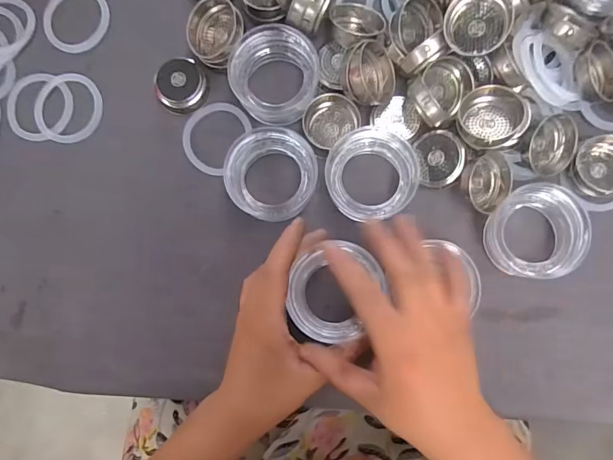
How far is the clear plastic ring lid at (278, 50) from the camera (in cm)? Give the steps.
Opposite edges: (273, 24), (273, 125)
Physical size ≈ 8.0 cm
Size in pixels = 125 - 24 = 101 px
Focal length ≈ 430 px
Depth = focal length × physical size / size in pixels = 430 × 8.0 / 101 = 34.1 cm
